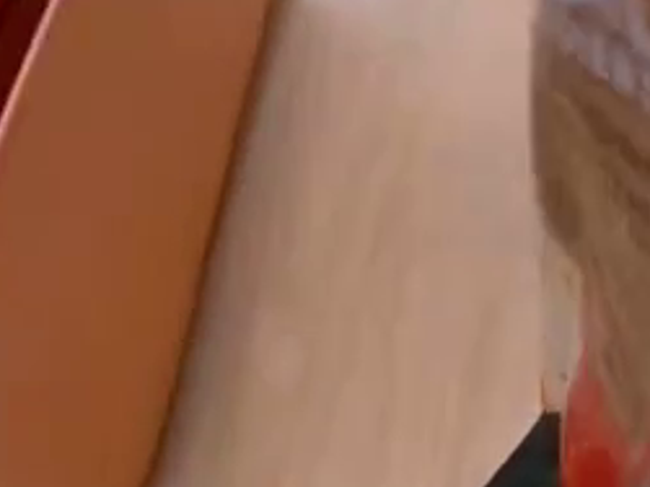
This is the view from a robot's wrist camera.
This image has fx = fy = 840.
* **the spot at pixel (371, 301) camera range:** 8.4 inches
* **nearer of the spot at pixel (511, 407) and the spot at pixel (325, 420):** the spot at pixel (511, 407)
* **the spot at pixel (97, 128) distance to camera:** 8.4 inches
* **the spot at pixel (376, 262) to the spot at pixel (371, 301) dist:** 0.4 inches
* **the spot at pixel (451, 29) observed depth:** 9.8 inches
